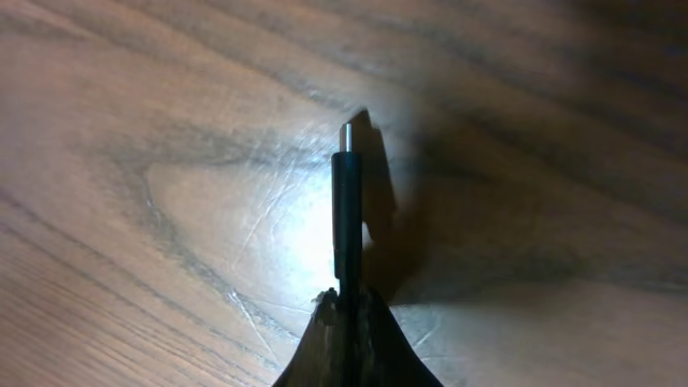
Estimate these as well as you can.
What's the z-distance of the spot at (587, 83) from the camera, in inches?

Approximately 2.8 in.

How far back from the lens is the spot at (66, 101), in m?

About 0.109 m.

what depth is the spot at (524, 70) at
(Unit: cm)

Looks like 7.3 cm.

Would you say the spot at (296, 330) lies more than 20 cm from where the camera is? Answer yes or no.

No

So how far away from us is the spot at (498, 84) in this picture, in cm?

Roughly 7.5 cm.

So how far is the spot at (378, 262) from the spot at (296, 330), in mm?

Around 39 mm.

